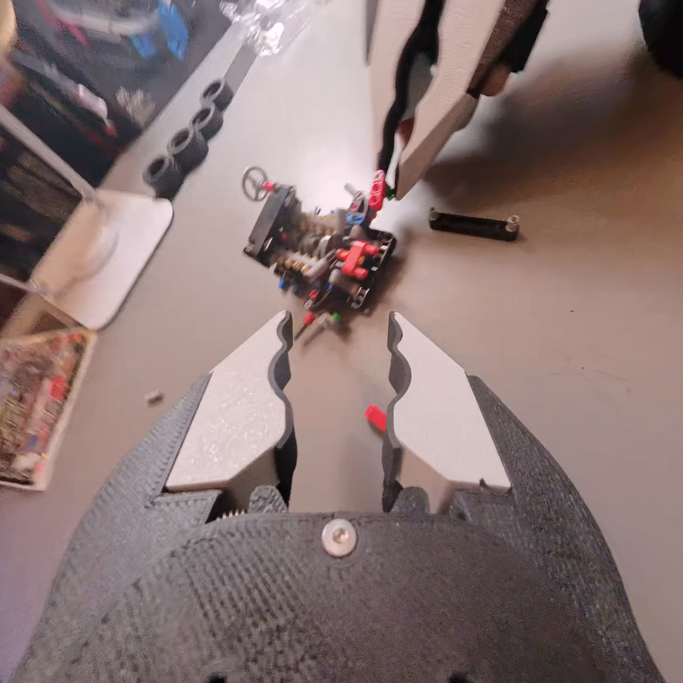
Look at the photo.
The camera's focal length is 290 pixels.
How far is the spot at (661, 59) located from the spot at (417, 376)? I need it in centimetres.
around 26.2 centimetres
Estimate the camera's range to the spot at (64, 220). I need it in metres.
around 1.857 metres
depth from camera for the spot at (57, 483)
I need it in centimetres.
around 25.8 centimetres
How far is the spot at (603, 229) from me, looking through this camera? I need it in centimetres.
around 16.1 centimetres
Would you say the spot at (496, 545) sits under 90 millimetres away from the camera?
yes
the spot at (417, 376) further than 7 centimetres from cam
yes
